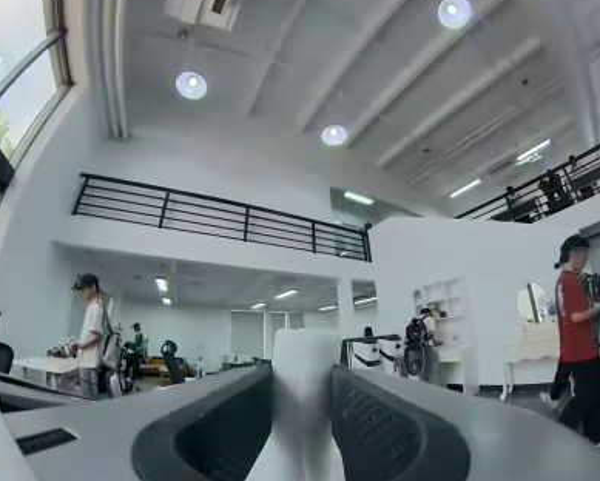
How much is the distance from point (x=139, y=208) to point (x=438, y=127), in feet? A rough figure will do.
~24 feet
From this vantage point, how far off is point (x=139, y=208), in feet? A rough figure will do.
~12 feet
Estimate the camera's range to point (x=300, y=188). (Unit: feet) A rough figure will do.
~19 feet
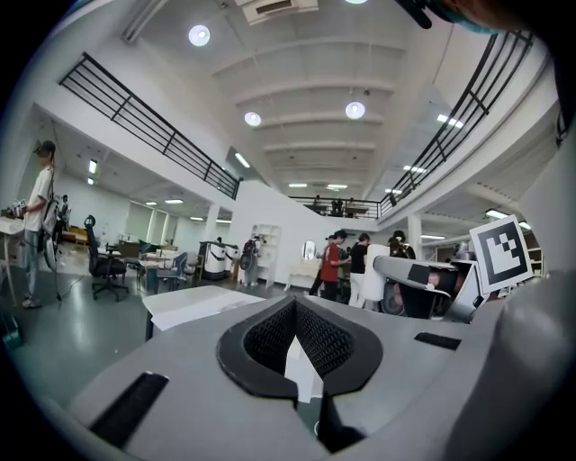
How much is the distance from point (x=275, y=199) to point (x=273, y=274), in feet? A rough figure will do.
~8 feet
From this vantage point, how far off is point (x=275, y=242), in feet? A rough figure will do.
~14 feet
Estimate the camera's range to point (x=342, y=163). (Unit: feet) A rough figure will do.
~22 feet
